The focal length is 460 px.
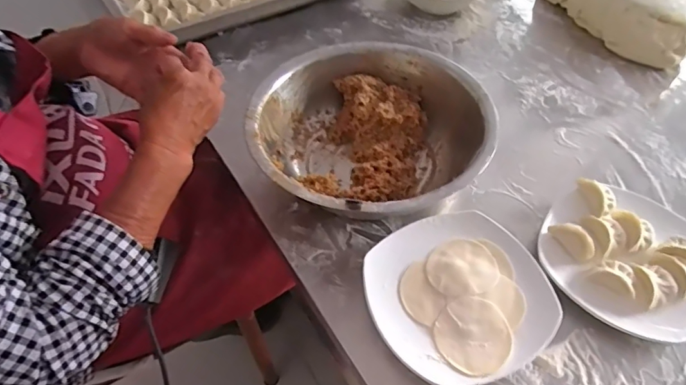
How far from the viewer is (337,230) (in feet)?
1.739

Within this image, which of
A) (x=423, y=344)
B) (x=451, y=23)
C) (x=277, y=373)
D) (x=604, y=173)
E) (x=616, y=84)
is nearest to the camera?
(x=423, y=344)

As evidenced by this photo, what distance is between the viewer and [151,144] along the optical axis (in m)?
0.442

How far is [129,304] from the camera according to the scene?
1.436 feet

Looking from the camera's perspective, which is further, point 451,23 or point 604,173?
point 451,23

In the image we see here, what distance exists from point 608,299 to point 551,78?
0.385 m

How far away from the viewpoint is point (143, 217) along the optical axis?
0.442 metres

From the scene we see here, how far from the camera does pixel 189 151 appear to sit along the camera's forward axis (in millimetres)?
477

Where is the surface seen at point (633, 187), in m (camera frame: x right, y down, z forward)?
(0.371, -0.006, 0.564)

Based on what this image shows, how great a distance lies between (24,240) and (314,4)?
0.614m

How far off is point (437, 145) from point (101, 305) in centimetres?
41.8

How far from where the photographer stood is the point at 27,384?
1.255 ft

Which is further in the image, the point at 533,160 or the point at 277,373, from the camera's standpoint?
the point at 277,373

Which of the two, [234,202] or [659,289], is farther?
[234,202]

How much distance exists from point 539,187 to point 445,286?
0.198 m

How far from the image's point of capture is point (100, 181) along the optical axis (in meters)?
0.517

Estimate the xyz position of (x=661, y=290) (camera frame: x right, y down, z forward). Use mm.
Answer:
(319, 99, 440)

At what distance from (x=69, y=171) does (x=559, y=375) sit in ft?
1.725

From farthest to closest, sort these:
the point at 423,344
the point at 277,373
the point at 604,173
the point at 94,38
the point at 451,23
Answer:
the point at 277,373, the point at 451,23, the point at 604,173, the point at 94,38, the point at 423,344

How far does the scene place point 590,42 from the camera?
2.521ft

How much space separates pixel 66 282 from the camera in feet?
1.294

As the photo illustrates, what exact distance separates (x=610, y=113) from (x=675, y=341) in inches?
14.01

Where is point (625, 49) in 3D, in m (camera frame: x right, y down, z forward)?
(0.464, -0.236, 0.726)
